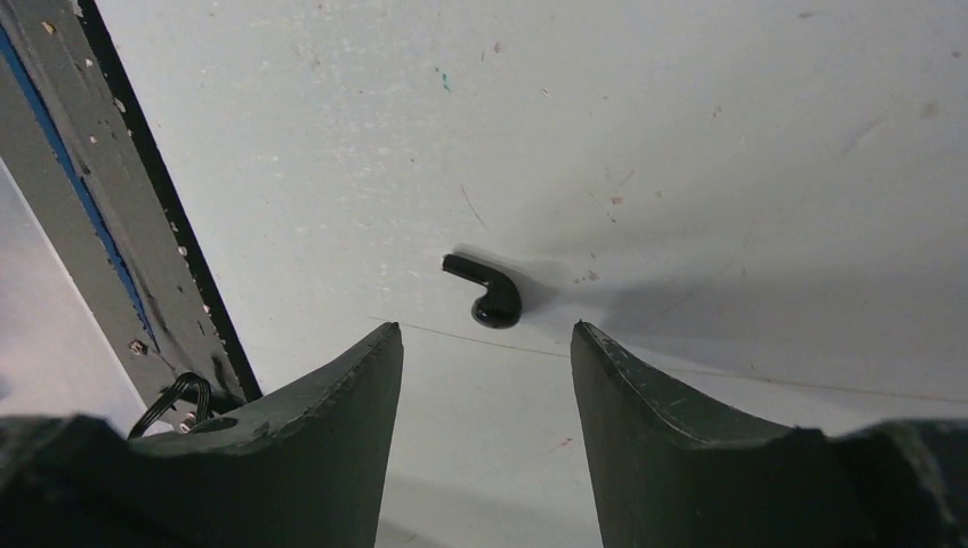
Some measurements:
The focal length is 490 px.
### Say how far the tool tip is from the black earbud. A rough figure will do. Tell me briefly.
The black earbud sits 0.01 meters from the gripper's fingertips.

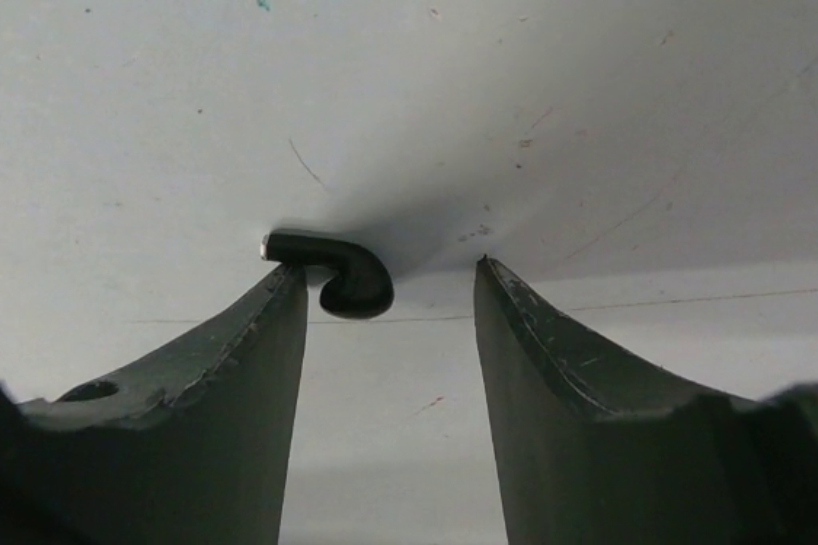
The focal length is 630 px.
### Say how far the tool tip is from the black earbud. A rough figure will do. Tell me briefly.
The black earbud sits 0.01 meters from the gripper's fingertips.

